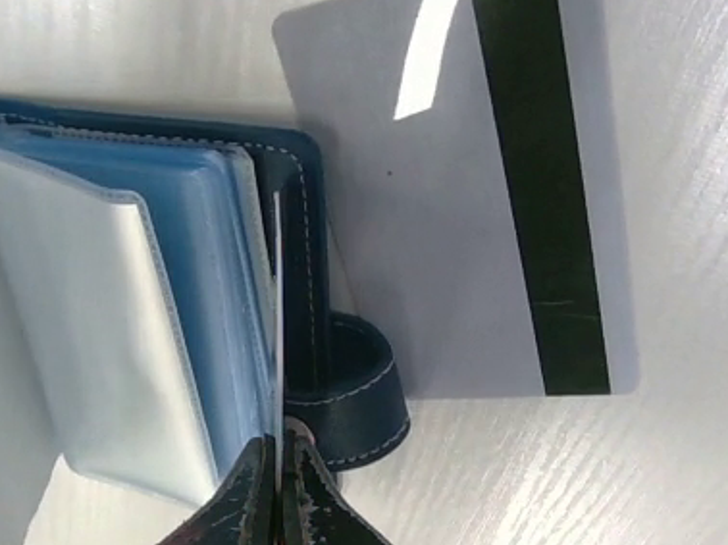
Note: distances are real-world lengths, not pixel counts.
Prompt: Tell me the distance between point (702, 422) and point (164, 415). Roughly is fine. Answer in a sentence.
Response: A string stretched from point (702, 422) to point (164, 415) would measure 11 centimeters.

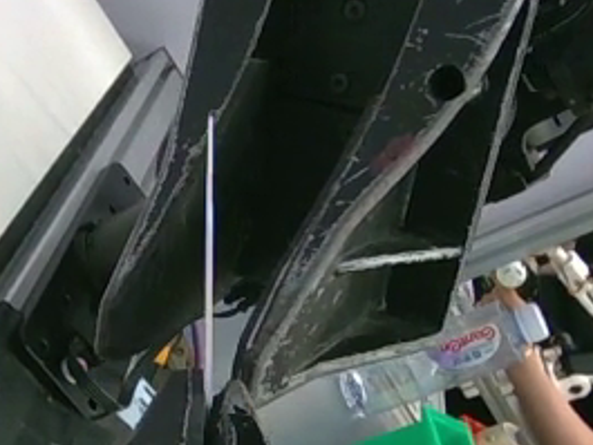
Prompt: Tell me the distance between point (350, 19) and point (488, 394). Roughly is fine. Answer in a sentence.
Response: A string stretched from point (350, 19) to point (488, 394) would measure 120 centimeters.

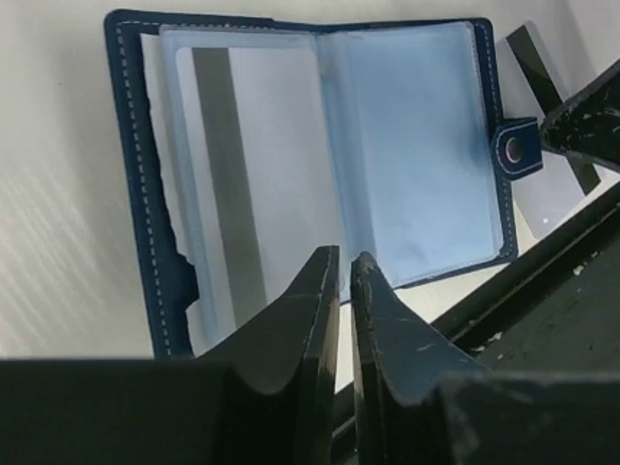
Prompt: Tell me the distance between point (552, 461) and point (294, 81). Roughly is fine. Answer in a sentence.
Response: A string stretched from point (552, 461) to point (294, 81) would measure 16 centimeters.

